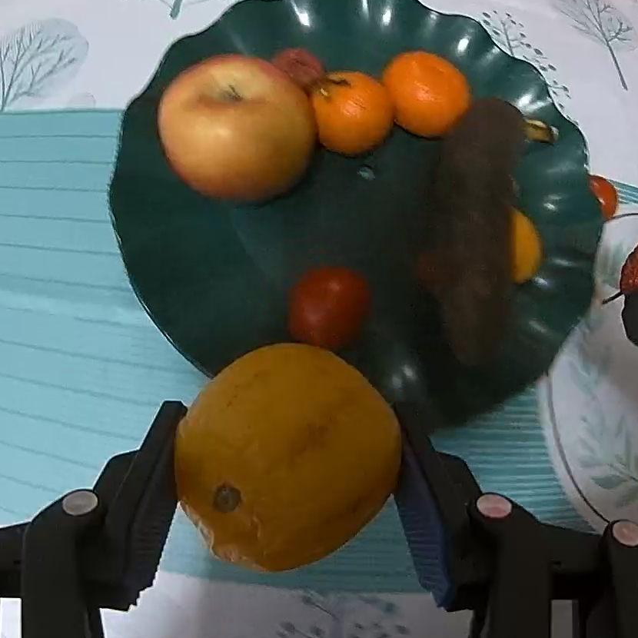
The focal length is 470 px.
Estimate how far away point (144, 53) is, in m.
0.25
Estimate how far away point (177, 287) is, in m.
0.20
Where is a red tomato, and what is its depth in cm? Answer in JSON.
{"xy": [327, 303], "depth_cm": 18.3}
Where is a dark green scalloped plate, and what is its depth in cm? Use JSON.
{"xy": [212, 268], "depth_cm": 20.7}
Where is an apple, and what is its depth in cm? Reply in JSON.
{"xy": [237, 129], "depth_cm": 16.7}
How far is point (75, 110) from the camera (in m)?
0.24
